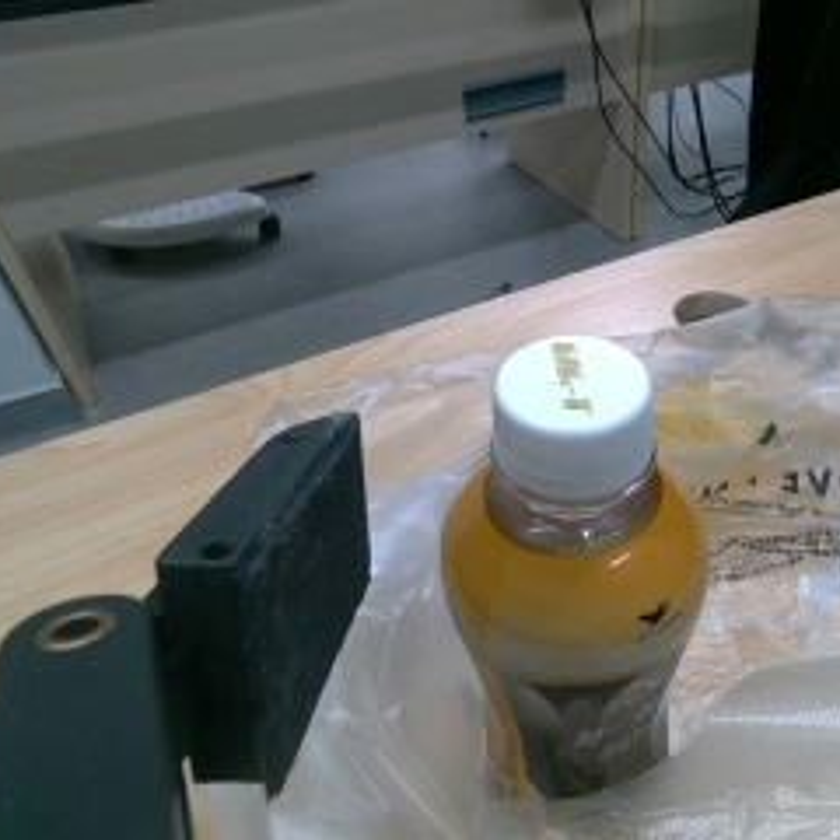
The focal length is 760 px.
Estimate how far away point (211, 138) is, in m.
1.223
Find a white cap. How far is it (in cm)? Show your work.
Location: (572, 404)
Opposite edges: (574, 337), (574, 498)
Apparent size = 498 - 337 = 161 px
Actual size ≈ 3.1 cm
Depth = focal length × actual size / apparent size = 760 × 3.1 / 161 = 14.6 cm
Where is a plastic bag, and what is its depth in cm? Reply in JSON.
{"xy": [824, 743], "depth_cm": 15.2}
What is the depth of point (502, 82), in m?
1.378
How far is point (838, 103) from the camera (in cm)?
134.3
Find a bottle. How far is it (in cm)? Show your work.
Location: (575, 544)
Opposite edges: (450, 598), (700, 530)
Apparent size = √((700 - 450)² + (598 - 530)²) = 259 px
Actual size ≈ 5.4 cm
Depth = focal length × actual size / apparent size = 760 × 5.4 / 259 = 15.8 cm
